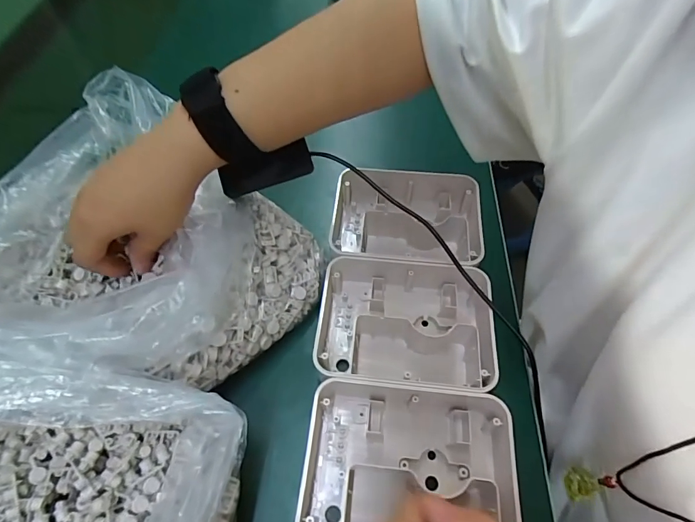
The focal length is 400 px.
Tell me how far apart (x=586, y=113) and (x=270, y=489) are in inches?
11.70

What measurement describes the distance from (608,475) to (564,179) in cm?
16.2

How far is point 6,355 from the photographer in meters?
0.20

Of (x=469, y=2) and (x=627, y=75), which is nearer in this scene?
(x=627, y=75)

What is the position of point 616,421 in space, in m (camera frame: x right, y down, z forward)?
(0.139, 0.083, 0.204)

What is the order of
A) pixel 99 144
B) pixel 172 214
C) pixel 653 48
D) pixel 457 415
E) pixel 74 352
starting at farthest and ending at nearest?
pixel 99 144, pixel 457 415, pixel 172 214, pixel 74 352, pixel 653 48

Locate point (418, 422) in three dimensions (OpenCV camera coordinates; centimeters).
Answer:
(5.2, 11.8, 28.9)

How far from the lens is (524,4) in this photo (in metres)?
0.20

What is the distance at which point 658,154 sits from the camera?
186 mm

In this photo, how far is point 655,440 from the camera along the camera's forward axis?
0.586 ft

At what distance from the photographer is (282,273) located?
0.31 m

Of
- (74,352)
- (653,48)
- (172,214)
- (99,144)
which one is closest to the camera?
(653,48)

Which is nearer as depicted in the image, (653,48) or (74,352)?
(653,48)

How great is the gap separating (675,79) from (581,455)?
0.675 ft

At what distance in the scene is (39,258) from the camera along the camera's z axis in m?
0.30

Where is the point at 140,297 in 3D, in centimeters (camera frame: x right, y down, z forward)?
(-11.8, 2.1, 22.6)

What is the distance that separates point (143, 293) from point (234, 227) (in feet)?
0.28

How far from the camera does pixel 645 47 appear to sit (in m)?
0.18

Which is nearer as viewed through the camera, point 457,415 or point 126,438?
point 126,438

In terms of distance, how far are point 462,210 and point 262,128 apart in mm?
213

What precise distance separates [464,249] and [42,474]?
1.088ft

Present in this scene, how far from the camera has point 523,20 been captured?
0.681 feet

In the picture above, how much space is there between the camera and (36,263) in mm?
299
